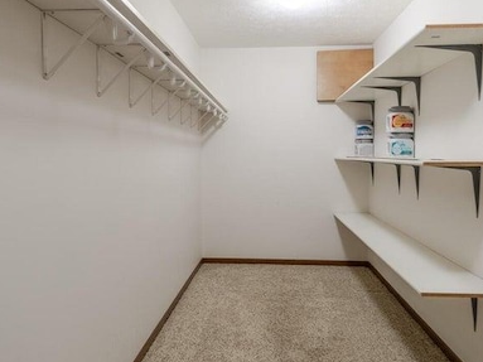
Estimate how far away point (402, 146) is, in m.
2.234
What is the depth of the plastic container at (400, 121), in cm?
227.3
